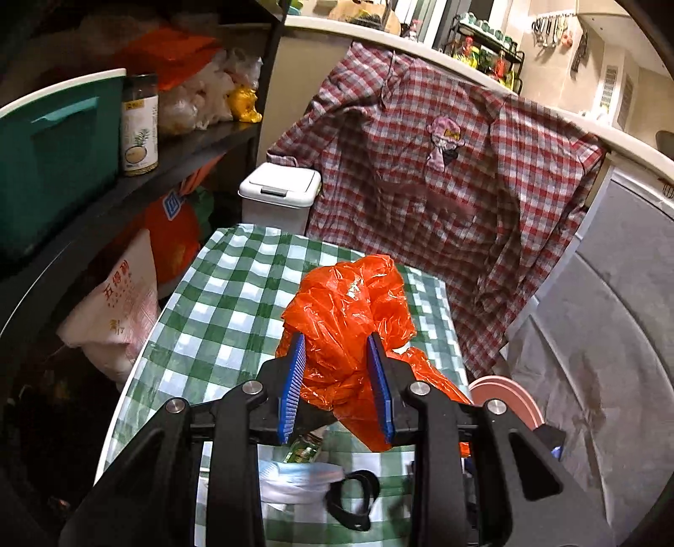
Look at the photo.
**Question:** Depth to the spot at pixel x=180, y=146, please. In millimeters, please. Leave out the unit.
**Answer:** 393

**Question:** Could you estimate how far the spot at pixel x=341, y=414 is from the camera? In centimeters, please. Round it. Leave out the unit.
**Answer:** 12

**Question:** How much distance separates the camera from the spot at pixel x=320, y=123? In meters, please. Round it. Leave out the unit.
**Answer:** 0.65

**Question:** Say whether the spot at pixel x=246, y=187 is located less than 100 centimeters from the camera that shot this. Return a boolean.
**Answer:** True

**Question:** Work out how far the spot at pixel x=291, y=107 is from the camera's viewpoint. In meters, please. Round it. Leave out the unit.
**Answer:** 0.65

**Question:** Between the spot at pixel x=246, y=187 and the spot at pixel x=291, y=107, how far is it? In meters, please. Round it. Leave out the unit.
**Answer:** 0.30

